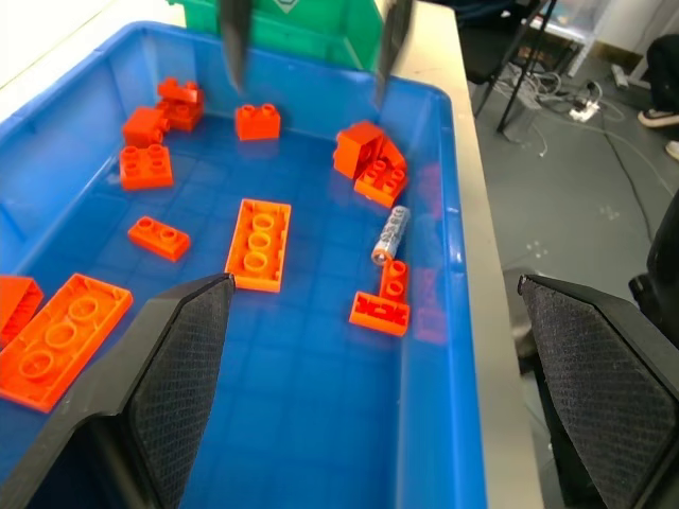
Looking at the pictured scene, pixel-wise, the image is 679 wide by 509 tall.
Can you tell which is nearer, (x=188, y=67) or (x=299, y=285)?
(x=299, y=285)

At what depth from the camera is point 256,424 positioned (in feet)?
0.61

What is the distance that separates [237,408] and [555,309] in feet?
0.49

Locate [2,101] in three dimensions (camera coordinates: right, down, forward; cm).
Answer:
(-25.3, -11.7, 30.9)

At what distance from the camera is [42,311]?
0.618 ft

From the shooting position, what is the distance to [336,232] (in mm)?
269

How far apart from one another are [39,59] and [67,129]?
194 millimetres

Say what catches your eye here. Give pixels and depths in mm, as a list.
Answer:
- short silver cylinder (389, 235): 258 mm

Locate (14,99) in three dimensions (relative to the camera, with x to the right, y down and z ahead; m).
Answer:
(-0.247, -0.120, 0.314)

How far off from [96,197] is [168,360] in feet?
0.76

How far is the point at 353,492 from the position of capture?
6.84 inches

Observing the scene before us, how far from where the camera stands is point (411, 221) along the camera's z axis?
26.8 centimetres

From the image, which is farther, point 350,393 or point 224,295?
point 350,393

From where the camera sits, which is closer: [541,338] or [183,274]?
[541,338]

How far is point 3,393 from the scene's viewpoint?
6.58 inches

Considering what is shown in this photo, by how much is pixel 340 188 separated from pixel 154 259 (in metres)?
0.13

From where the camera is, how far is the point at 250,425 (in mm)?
185

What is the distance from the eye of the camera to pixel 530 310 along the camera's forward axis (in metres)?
0.10
